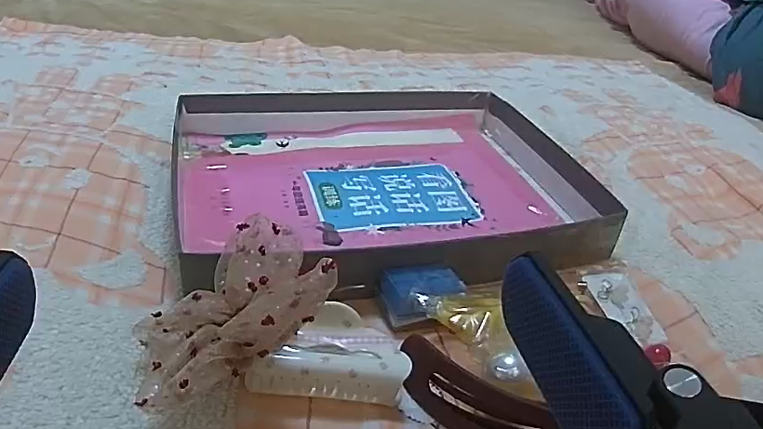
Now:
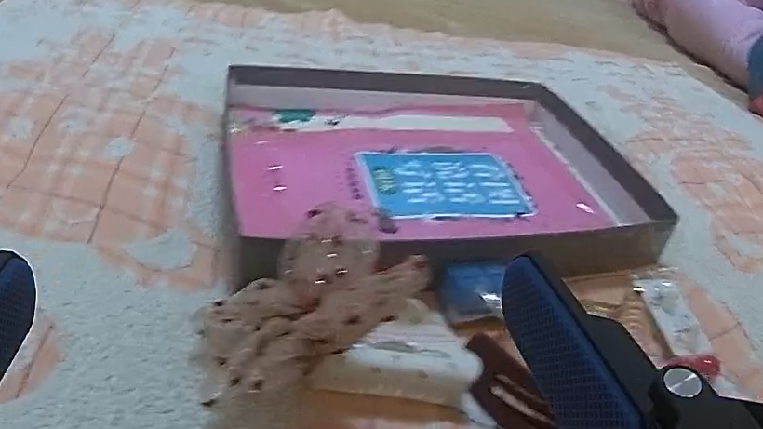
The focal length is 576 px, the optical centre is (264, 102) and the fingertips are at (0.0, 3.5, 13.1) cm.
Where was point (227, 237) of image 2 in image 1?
[175, 257]
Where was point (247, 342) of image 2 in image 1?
[181, 348]
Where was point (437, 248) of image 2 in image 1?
[376, 256]
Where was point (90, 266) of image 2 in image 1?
[46, 288]
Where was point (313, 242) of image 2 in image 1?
[242, 254]
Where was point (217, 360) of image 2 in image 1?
[153, 366]
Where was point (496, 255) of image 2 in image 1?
[435, 259]
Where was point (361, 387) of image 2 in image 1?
[297, 389]
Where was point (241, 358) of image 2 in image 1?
[174, 362]
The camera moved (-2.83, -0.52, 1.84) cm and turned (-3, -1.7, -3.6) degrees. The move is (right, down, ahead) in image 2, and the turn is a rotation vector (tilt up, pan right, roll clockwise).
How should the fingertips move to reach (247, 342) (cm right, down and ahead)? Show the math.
Match in image 1: (181, 348)
Lens distortion: too large to triangulate
Estimated depth ≈ 21.4 cm
Right of the camera ≈ -0.6 cm
Down from the camera ≈ 9.5 cm
Offset = (right, down, depth) - fingertips = (-0.6, 9.5, 21.4) - (0.0, 3.5, 13.1) = (-0.6, 6.0, 8.3) cm
Is that point where the fingertips would close? no
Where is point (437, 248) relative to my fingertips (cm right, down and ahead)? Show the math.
Match in image 1: (376, 256)
Lens distortion: too large to triangulate
Estimated depth ≈ 29.1 cm
Right of the camera ≈ 9.3 cm
Down from the camera ≈ 7.8 cm
Offset = (right, down, depth) - fingertips = (9.3, 7.8, 29.1) - (0.0, 3.5, 13.1) = (9.3, 4.3, 16.0) cm
Is that point where the fingertips would close? no
